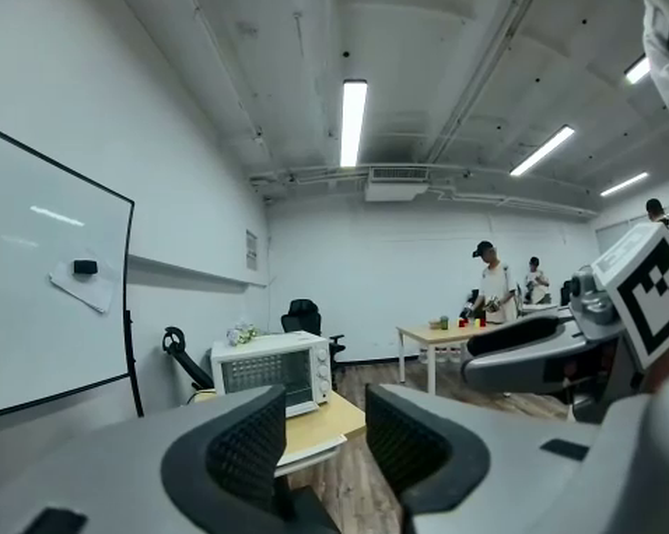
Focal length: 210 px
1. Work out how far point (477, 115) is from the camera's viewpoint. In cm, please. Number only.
245.3
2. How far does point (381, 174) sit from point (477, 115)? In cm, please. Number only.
176.3
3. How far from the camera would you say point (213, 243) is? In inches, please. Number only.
77.1
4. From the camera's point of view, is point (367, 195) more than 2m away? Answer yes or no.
yes
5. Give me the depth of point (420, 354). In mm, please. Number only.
3346
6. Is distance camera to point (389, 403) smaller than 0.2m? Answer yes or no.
yes
